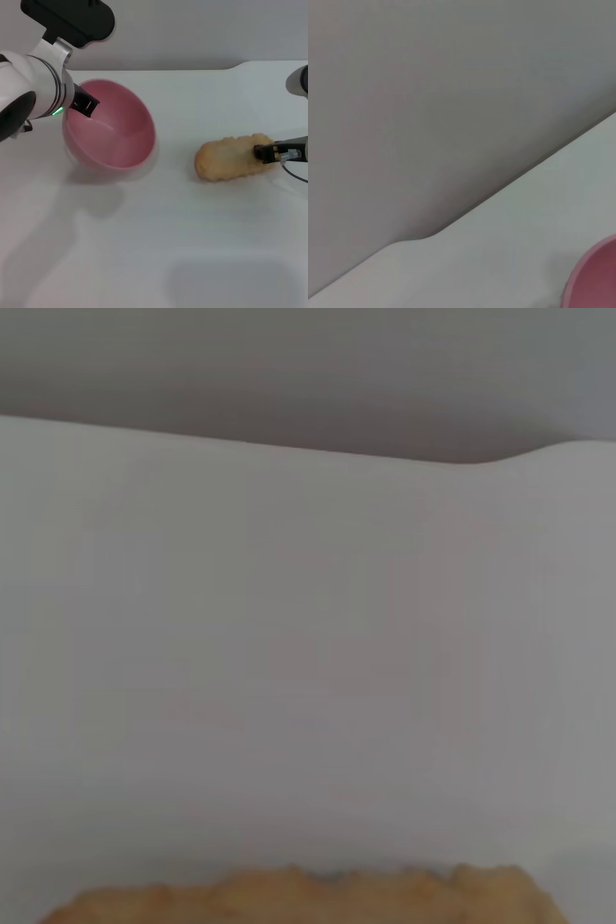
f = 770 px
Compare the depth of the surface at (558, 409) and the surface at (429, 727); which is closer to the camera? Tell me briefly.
The surface at (429, 727) is closer to the camera.
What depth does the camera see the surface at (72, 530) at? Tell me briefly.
It's about 33.7 cm away.
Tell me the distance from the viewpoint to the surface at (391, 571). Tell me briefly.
I'd say 31.5 cm.
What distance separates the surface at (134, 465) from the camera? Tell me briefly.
Close to 36.2 cm.
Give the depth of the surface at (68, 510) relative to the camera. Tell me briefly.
34.5 cm.
